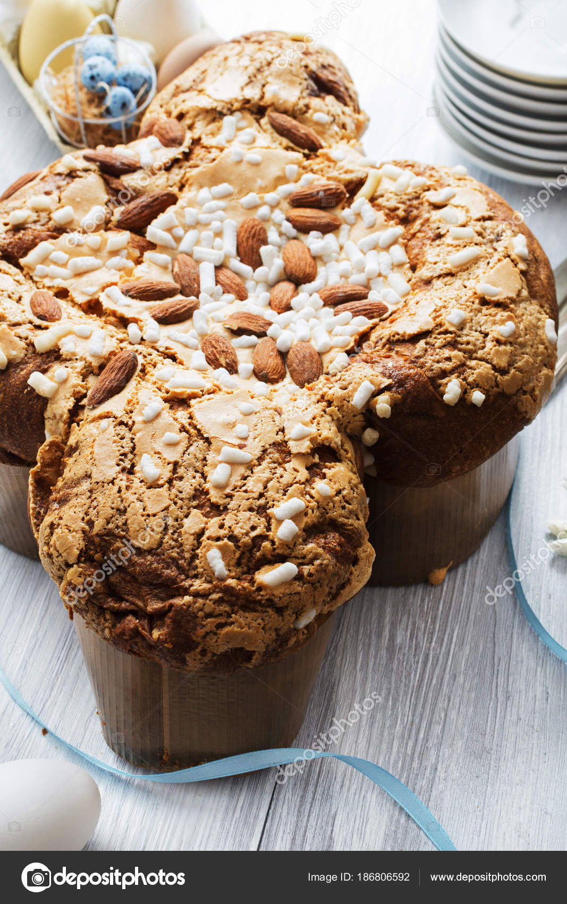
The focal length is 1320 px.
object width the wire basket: 6.4 centimetres
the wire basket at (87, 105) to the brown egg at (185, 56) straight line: 6.5 centimetres
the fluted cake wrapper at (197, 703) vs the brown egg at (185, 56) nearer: The fluted cake wrapper
